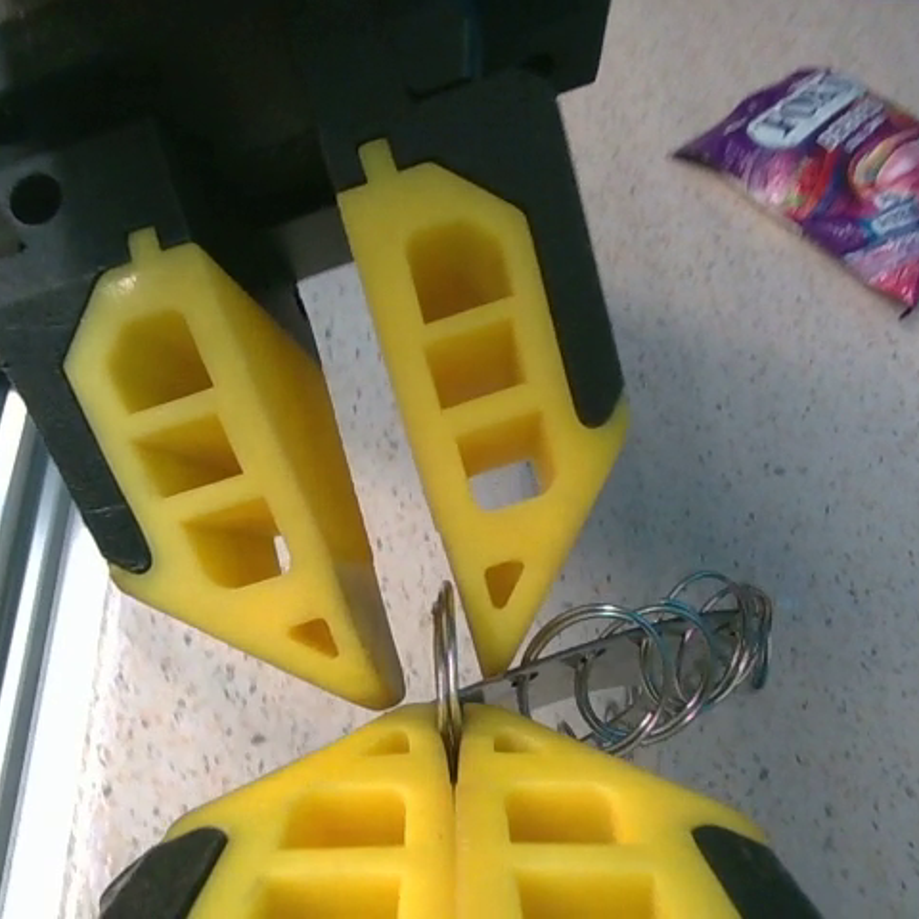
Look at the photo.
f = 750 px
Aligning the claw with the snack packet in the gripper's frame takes 23 centimetres to the right and 3 centimetres up.
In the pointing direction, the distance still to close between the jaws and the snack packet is 36 centimetres.
